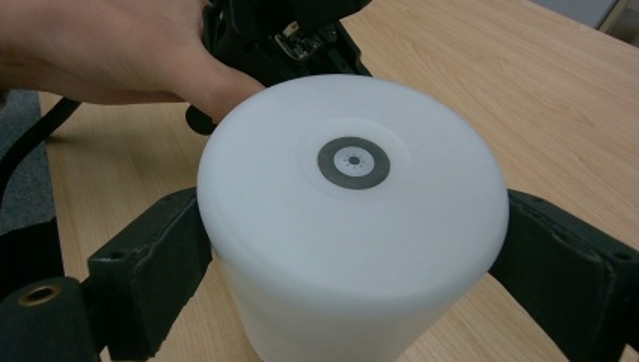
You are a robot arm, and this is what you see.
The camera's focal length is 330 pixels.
[request] is the camera less than 60 centimeters away from point x=177, y=138
True or false?
[reply] True
[request] what is distance of point x=252, y=74 to the camera
No need to be exact.
[reply] Somewhere near 14 centimeters.
[request] Could you tell me how far apart point x=252, y=74 and point x=365, y=251 really are? No need to be exact.
[reply] About 10 centimeters apart.
[request] Estimate how far from the lens point x=50, y=270 is. No need to be exact.
[reply] Around 24 centimeters.
